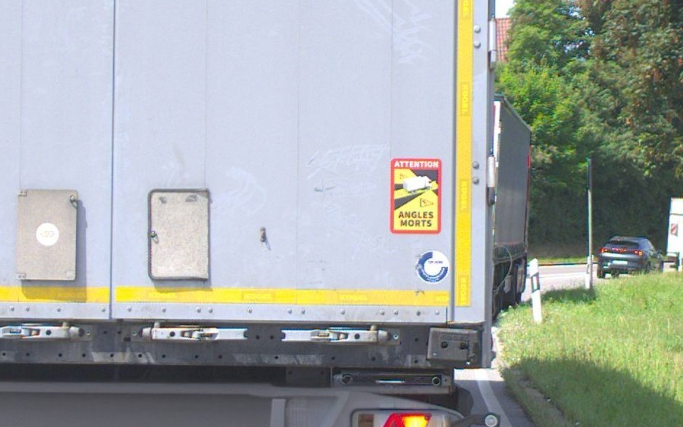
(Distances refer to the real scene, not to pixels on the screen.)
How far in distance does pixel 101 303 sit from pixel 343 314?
0.81m

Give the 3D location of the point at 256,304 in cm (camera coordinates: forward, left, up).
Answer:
(832, 28, -30)

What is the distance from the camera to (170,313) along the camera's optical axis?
8.32 metres

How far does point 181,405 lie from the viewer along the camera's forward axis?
12.6m

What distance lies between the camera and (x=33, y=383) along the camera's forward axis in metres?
10.5

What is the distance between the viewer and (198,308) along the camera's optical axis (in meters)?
8.30

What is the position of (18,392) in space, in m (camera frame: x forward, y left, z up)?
(10.18, 1.32, -0.73)

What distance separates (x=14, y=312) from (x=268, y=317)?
33.4 inches

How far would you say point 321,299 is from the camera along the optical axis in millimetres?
8314

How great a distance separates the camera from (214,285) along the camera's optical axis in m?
8.59

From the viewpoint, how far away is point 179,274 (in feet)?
28.2

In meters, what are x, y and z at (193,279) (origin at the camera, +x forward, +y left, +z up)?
(8.57, 0.51, -0.23)

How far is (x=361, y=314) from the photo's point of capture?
327 inches

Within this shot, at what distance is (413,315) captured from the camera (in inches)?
327
